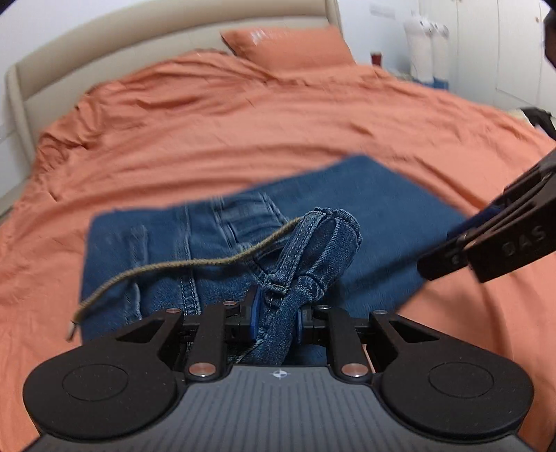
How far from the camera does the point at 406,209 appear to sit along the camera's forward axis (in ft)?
0.860

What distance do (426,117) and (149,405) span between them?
0.696m

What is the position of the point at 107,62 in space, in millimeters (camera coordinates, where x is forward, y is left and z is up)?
(797, 785, 789)

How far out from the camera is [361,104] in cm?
60.3

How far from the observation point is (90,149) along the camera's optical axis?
600 millimetres

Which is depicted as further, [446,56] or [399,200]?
[446,56]

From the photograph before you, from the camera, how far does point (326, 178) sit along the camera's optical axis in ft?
1.037

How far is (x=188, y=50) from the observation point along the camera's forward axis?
0.945 m

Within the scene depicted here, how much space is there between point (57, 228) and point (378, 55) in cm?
185.2

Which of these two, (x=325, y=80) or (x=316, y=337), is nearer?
(x=316, y=337)

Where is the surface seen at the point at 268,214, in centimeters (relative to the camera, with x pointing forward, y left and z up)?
(24.9, 0.8, 1.8)

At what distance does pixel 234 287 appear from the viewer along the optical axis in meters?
0.181

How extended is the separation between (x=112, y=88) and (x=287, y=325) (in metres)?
1.039

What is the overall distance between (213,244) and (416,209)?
22.1 centimetres

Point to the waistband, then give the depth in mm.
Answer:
(313, 257), 149 mm

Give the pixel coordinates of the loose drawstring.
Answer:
[167,265]

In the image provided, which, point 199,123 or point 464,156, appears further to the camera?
point 199,123

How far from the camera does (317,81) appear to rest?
81.8 cm

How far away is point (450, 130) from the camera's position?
46.5 centimetres
